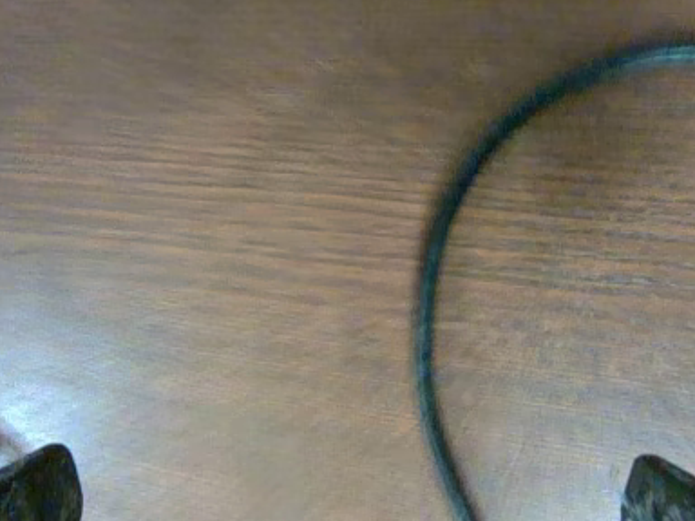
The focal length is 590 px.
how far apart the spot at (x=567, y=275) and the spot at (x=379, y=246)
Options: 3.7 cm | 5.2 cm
5.2 cm
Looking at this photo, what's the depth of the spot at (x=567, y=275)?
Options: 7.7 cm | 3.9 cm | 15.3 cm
15.3 cm
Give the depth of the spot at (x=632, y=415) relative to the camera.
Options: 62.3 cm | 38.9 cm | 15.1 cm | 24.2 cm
15.1 cm
